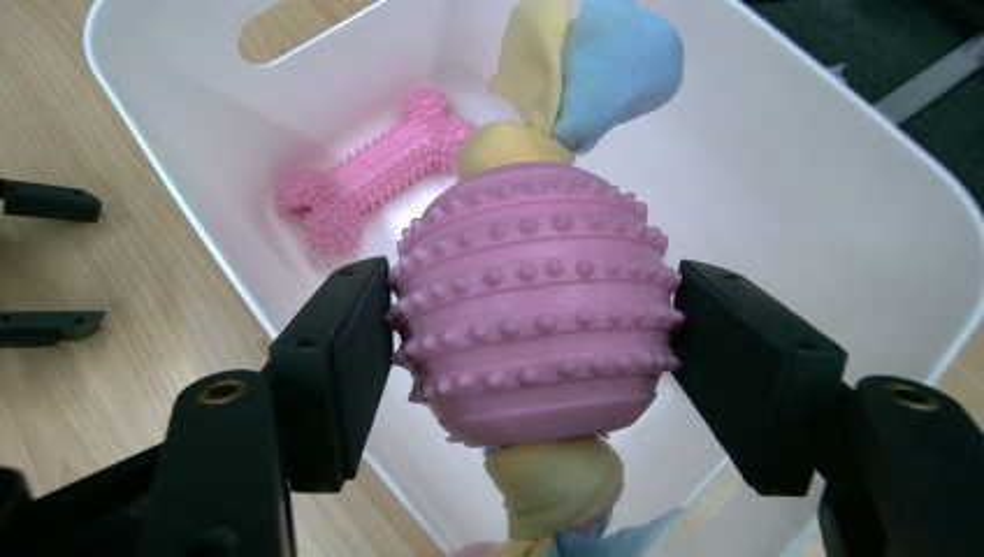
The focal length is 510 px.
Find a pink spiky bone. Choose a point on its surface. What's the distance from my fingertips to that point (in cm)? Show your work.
Where the fingertips would meet: pixel (531, 307), depth ≈ 11.2 cm
Pink spiky bone: pixel (333, 196), depth ≈ 27.4 cm
Ahead = object depth - fingertip depth = 27.4 - 11.2 = 16.2 cm
Right of the fingertips ≈ -9.5 cm
Down from the fingertips ≈ -5.1 cm
Total distance = √(ahead² + right² + down²) = √(16.2² + (-9.5)² + (-5.1)²) = 19.5 cm
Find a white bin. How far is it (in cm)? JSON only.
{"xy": [794, 193], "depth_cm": 19.4}
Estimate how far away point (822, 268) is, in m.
0.20
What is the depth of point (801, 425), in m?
0.07
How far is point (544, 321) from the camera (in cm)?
7.4
